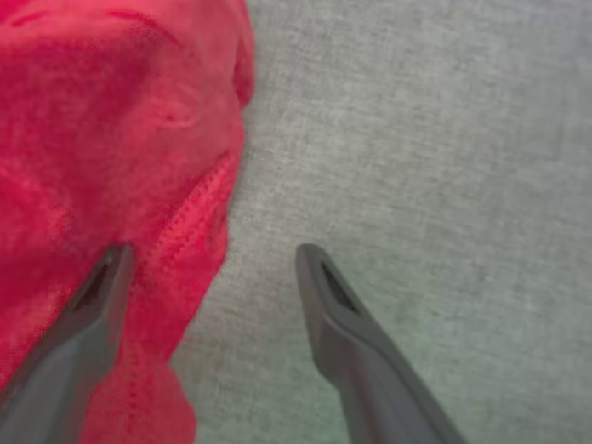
Okay, the grey fabric-padded desk @ [516, 142] versus pixel [383, 389]: which one's closer to the camera?
pixel [383, 389]
Okay, pixel [389, 372] versus pixel [459, 116]: which one's closer to the camera?
pixel [389, 372]
At what distance from the camera does pixel [437, 121] appear? Report lengths in mm.
122
Estimate the distance between the camera and pixel [229, 128]. Report lengths in mm.
106
What depth would a depth sensor at the camera report for pixel [264, 160]? Report lengths in mm.
114
How far is it from pixel [459, 116] over to the grey fabric-padded desk @ [516, 142]? Report lengths in mm.
16
Where along the depth axis is pixel [232, 346], counting from the camera? Report lengths in mm.
106
